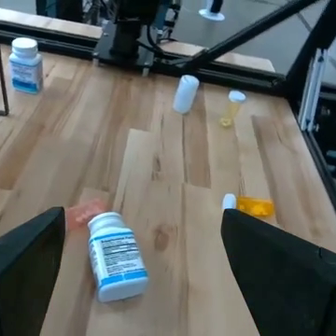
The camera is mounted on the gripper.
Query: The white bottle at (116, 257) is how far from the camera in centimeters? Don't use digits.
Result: twenty-nine centimetres
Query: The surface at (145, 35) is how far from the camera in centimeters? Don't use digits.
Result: sixty-four centimetres
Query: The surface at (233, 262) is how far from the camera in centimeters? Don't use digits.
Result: ten centimetres
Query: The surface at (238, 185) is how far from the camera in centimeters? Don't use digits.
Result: forty-seven centimetres
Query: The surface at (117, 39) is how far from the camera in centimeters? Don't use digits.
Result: sixty-one centimetres
